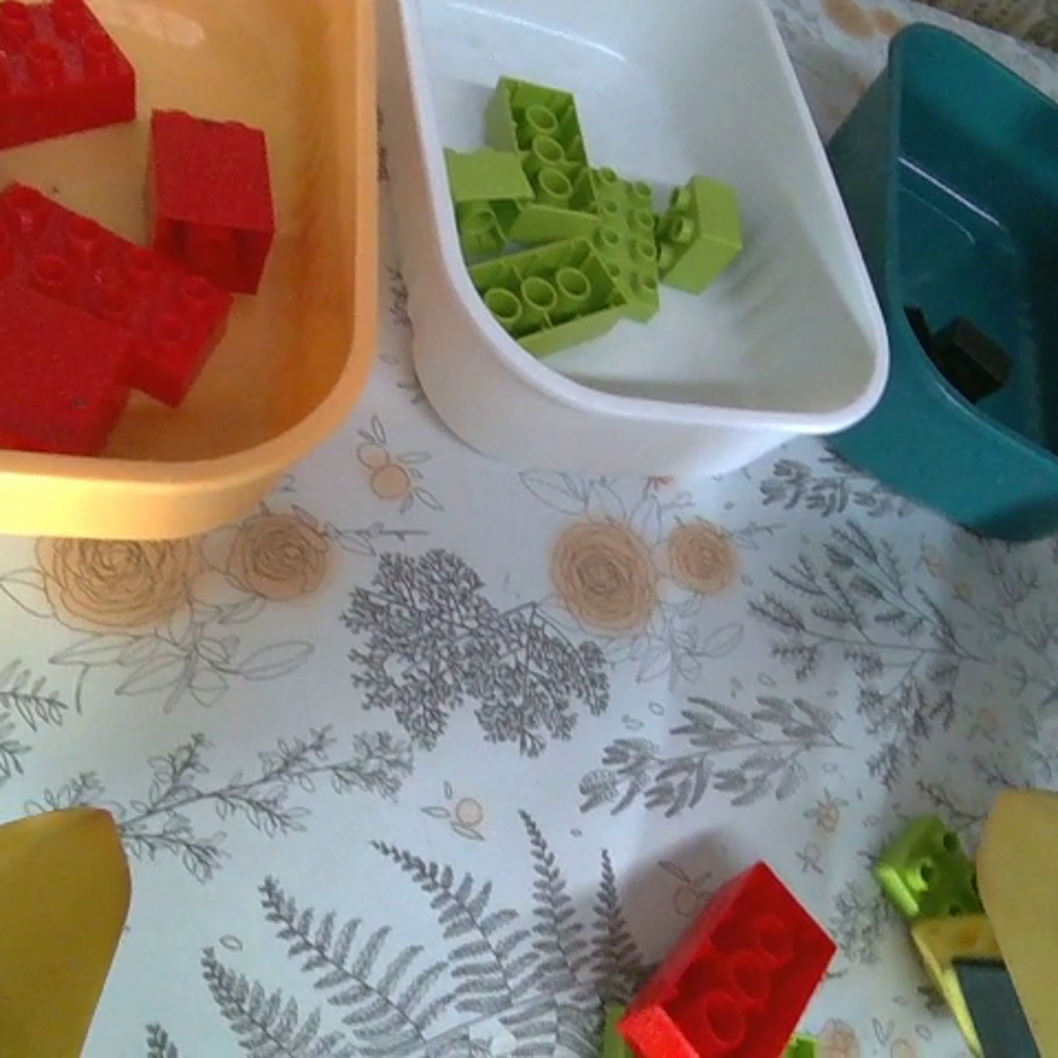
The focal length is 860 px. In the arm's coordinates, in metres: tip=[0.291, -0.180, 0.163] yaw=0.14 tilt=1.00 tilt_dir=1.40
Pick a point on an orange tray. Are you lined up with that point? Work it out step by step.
Orange tray: at (285, 67)
Going straight down, the gripper lands at: (298, 916)
Gap right in the picture ≈ -0.042 m
Gap up in the picture ≈ 0.277 m
Picture right, in the arm's axes = (cos(yaw), sin(yaw)) = (cos(0.14), sin(0.14)) = (0.990, 0.140)
Picture up, in the arm's axes = (-sin(yaw), cos(yaw)) = (-0.140, 0.990)
Move = gap right × picture right + gap up × picture up = -0.042 × (0.990, 0.140) + 0.277 × (-0.140, 0.990) = (-0.080, 0.268) m
Target = tip + move = (0.291, -0.180) + (-0.080, 0.268) = (0.211, 0.088) m
Length of the move = √((-0.080)² + 0.268²) = 0.280 m
Lined up (within 0.02 m)? 0.280 ≥ 0.02, so no
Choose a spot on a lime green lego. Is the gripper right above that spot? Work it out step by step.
Lime green lego: at (926, 876)
Going straight down, the gripper lands at: (298, 916)
Gap right in the picture ≈ 0.203 m
Gap up in the picture ≈ 0.015 m
Picture right, in the arm's axes = (cos(yaw), sin(yaw)) = (cos(0.14), sin(0.14)) = (0.990, 0.140)
Picture up, in the arm's axes = (-sin(yaw), cos(yaw)) = (-0.140, 0.990)
Move = gap right × picture right + gap up × picture up = 0.203 × (0.990, 0.140) + 0.015 × (-0.140, 0.990) = (0.199, 0.043) m
Target = tip + move = (0.291, -0.180) + (0.199, 0.043) = (0.490, -0.137) m
Length of the move = √(0.199² + 0.043²) = 0.204 m
Lined up (within 0.02 m)? 0.204 ≥ 0.02, so no
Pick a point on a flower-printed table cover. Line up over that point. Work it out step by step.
Flower-printed table cover: at (430, 737)
Going straight down, the gripper lands at: (298, 916)
Gap right in the picture ≈ 0.031 m
Gap up in the picture ≈ 0.048 m
Picture right, in the arm's axes = (cos(yaw), sin(yaw)) = (cos(0.14), sin(0.14)) = (0.990, 0.140)
Picture up, in the arm's axes = (-sin(yaw), cos(yaw)) = (-0.140, 0.990)
Move = gap right × picture right + gap up × picture up = 0.031 × (0.990, 0.140) + 0.048 × (-0.140, 0.990) = (0.024, 0.052) m
Target = tip + move = (0.291, -0.180) + (0.024, 0.052) = (0.315, -0.128) m
Length of the move = √(0.024² + 0.052²) = 0.057 m
Already lined up (within 0.02 m)? 0.057 ≥ 0.02, so no
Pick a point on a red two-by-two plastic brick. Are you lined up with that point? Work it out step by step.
Red two-by-two plastic brick: at (14, 76)
Going straight down, the gripper lands at: (298, 916)
Gap right in the picture ≈ -0.112 m
Gap up in the picture ≈ 0.216 m
Picture right, in the arm's axes = (cos(yaw), sin(yaw)) = (cos(0.14), sin(0.14)) = (0.990, 0.140)
Picture up, in the arm's axes = (-sin(yaw), cos(yaw)) = (-0.140, 0.990)
Move = gap right × picture right + gap up × picture up = -0.112 × (0.990, 0.140) + 0.216 × (-0.140, 0.990) = (-0.141, 0.198) m
Target = tip + move = (0.291, -0.180) + (-0.141, 0.198) = (0.150, 0.018) m
Length of the move = √((-0.141)² + 0.198²) = 0.243 m
Lined up (within 0.02 m)? 0.243 ≥ 0.02, so no
